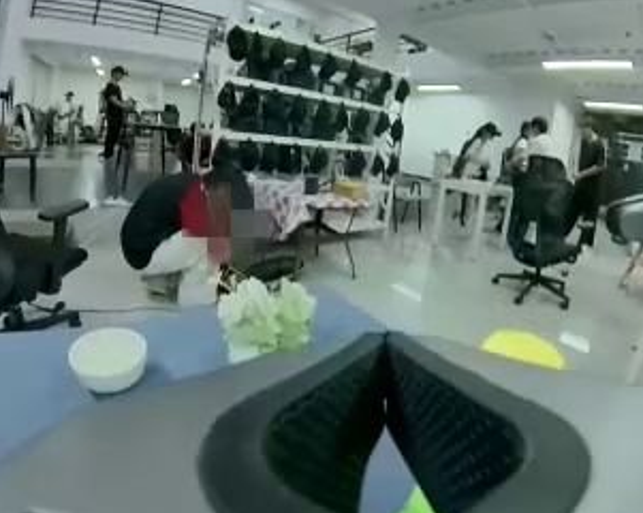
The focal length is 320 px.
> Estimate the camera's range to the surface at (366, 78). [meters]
Close to 2.853m.
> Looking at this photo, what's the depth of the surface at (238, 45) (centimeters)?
Roughly 203.6cm from the viewpoint.
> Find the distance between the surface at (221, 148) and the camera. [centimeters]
Its depth is about 230.7cm.
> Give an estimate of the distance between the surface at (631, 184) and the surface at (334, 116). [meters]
That's roughly 4.877m.
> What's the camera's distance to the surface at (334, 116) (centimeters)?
Close to 274.9cm.
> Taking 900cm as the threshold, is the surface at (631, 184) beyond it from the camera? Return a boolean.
False
